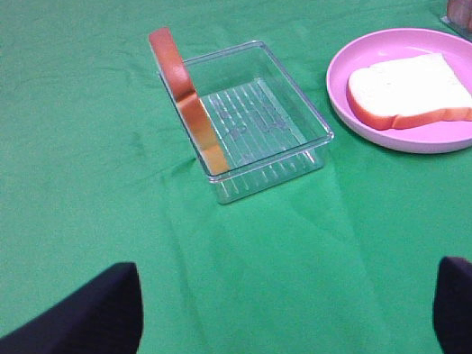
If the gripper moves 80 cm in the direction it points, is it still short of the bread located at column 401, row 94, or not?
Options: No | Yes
No
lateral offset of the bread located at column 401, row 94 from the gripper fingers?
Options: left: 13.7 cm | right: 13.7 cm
right: 13.7 cm
